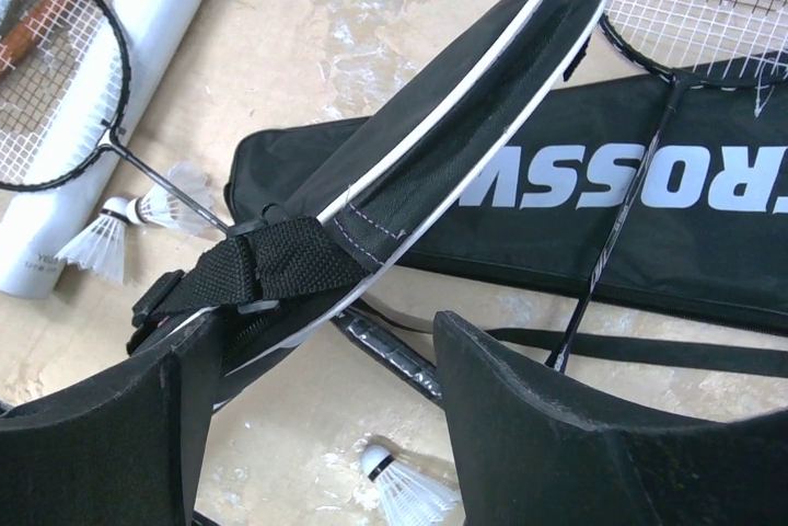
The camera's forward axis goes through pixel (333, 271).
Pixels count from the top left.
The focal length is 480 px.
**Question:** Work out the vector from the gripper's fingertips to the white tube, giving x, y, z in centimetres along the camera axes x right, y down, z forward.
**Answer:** (-26.0, -6.3, 28.0)

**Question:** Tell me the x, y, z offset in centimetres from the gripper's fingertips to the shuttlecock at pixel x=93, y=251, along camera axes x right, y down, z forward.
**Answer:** (-21.5, -3.3, 27.8)

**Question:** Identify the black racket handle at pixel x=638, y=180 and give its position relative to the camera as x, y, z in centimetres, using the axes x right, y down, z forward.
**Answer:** (22.3, -6.6, 34.3)

